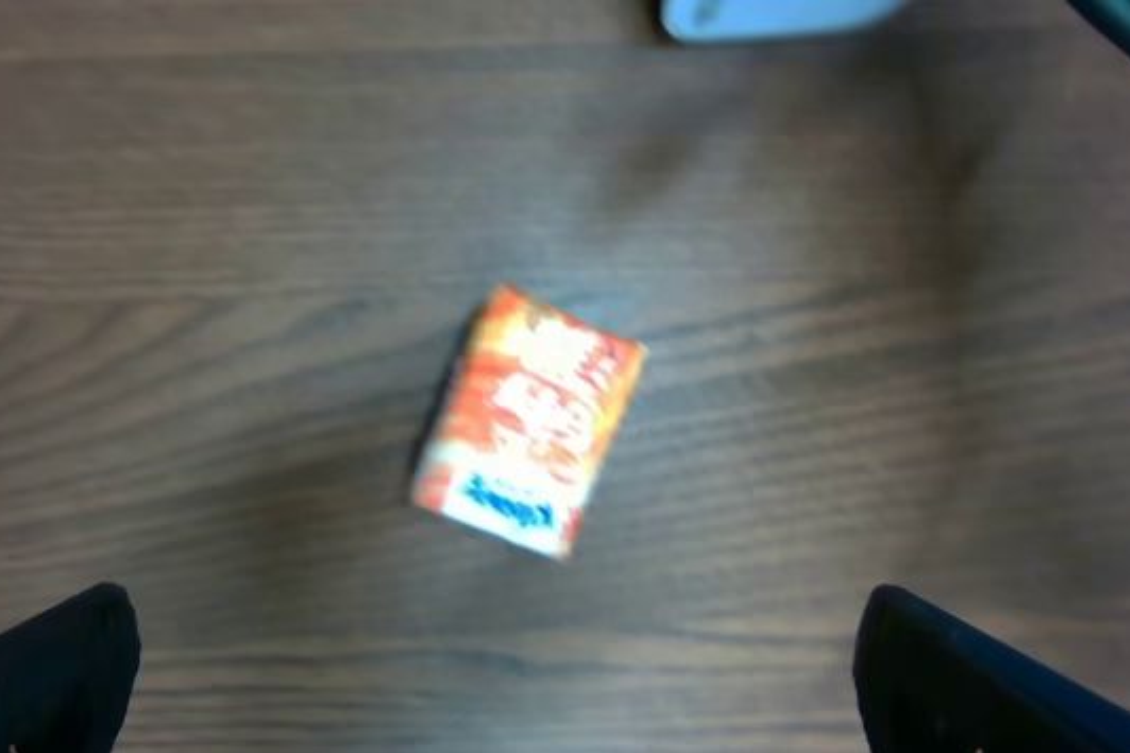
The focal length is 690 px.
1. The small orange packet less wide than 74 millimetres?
yes
